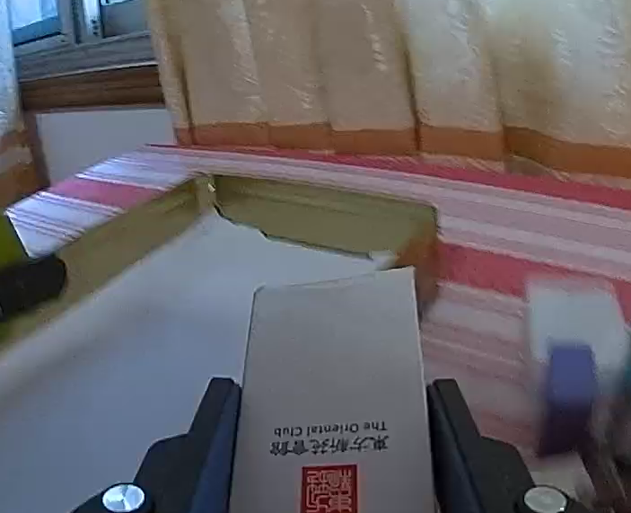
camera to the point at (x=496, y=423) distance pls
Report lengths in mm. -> The camera is 230 millimetres from the point at (x=496, y=423).
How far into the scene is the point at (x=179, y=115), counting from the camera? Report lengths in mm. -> Close to 690 millimetres.
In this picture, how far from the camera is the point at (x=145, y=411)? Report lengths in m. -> It's about 0.254 metres away.
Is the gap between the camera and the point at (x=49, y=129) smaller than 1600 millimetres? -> yes
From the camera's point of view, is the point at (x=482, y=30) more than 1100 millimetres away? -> no
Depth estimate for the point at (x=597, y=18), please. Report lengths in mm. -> Roughly 388 millimetres.
